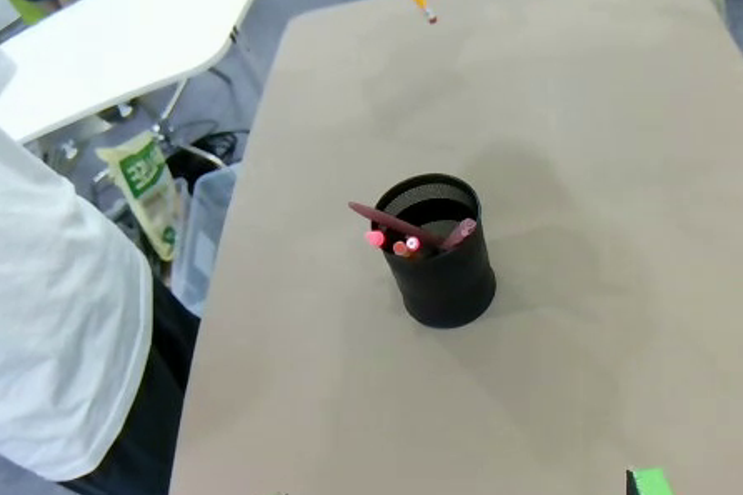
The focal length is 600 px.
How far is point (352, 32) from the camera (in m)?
0.759
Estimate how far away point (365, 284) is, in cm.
54.5
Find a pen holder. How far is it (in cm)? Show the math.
Location: (447, 284)
Edge pixels: (421, 176), (452, 328)
Span in pixels = √((452 - 421)² + (328 - 176)²) = 155 px
Real span ≈ 12.7 cm
Depth = focal length × real span / span in pixels = 600 × 12.7 / 155 = 49.2 cm
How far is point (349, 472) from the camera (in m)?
0.460
